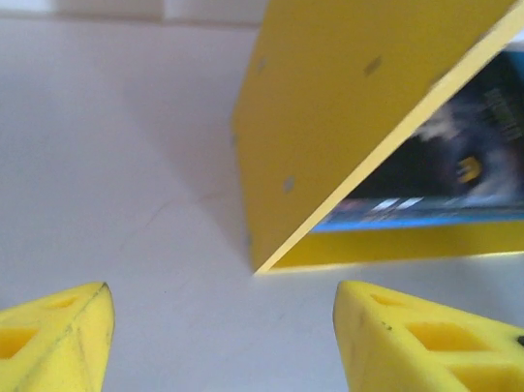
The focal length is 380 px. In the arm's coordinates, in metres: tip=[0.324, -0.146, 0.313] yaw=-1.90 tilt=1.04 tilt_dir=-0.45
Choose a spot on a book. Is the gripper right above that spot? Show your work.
Book: at (459, 169)
Where the gripper would land: (162, 376)
Offset right in the picture ≈ 0.198 m
Offset up in the picture ≈ 0.123 m
Picture right, in the arm's axes = (cos(yaw), sin(yaw)) = (cos(-1.90), sin(-1.90)) = (-0.323, -0.946)
Picture up, in the arm's axes = (-sin(yaw), cos(yaw)) = (0.946, -0.323)
Move = offset right × picture right + offset up × picture up = 0.198 × (-0.323, -0.946) + 0.123 × (0.946, -0.323) = (0.052, -0.227) m
Target = tip + move = (0.324, -0.146) + (0.052, -0.227) = (0.376, -0.373) m
Distance to move = √(0.052² + (-0.227)²) = 0.233 m
Lined up (within 0.02 m)? 0.233 ≥ 0.02, so no
